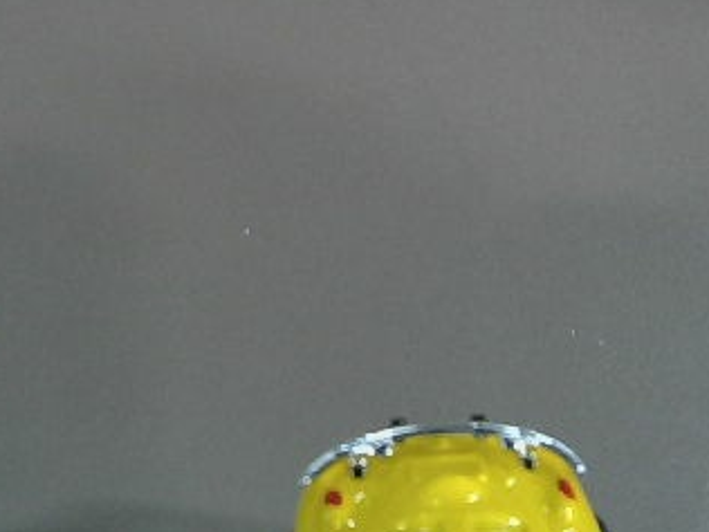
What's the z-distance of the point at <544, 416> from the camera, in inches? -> roughly 13 inches
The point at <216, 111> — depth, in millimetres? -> roughly 324 millimetres
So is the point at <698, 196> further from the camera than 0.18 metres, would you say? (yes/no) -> yes
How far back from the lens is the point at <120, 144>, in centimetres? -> roughly 32 centimetres
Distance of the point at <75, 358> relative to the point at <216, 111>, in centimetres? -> roughly 9 centimetres
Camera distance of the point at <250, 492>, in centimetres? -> roughly 33 centimetres
